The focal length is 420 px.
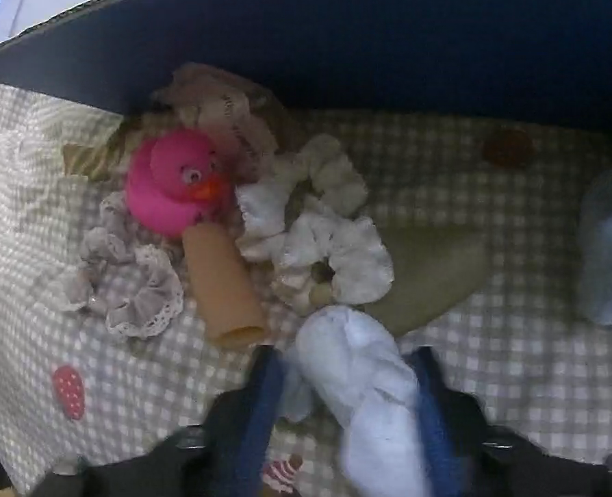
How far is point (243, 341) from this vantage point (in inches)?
5.69

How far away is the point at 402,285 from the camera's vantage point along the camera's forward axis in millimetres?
129

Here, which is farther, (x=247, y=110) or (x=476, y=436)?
(x=247, y=110)

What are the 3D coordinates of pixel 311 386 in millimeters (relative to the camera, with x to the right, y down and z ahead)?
(1, 40, 119)

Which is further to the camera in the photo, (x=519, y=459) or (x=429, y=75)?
(x=429, y=75)

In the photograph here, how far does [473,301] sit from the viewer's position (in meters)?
0.13

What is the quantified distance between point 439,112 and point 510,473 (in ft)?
0.44

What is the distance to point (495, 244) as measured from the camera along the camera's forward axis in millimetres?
133

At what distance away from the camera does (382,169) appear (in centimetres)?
16.0

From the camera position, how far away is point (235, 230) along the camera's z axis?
168mm

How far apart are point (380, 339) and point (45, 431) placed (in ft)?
0.59

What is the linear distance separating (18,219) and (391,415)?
0.912ft

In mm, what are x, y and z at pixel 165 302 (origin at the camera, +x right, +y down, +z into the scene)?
(-58, 22, 166)

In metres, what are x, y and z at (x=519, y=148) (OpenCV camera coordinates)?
(0.081, -0.039, 0.143)

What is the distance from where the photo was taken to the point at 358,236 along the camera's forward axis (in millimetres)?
128

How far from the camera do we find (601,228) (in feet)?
0.29

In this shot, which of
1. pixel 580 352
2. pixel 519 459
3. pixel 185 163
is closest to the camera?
pixel 519 459

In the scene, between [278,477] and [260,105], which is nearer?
[278,477]

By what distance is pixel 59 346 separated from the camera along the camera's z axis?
170mm

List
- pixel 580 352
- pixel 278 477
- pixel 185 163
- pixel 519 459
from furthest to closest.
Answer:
pixel 185 163 → pixel 278 477 → pixel 580 352 → pixel 519 459

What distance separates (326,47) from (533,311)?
102mm

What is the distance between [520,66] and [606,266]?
0.06m

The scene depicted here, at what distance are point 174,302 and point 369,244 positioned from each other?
8.5 centimetres
